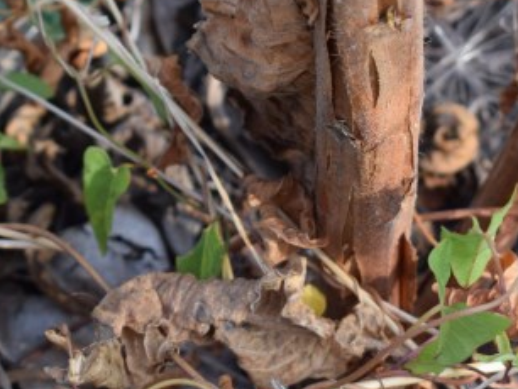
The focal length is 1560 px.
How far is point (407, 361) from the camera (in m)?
0.467
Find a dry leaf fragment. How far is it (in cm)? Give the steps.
Position in the image: (225, 323)
Opposite edges: (73, 354), (378, 323)
Size in pixels = sqrt((378 - 73)^2 + (354 - 323)^2) = 307 px
Actual size ≈ 9.3 cm
Depth = focal length * actual size / size in pixels = 1560 * 9.3 / 307 = 47.3 cm
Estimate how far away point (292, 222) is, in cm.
48.8
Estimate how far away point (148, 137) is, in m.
0.577
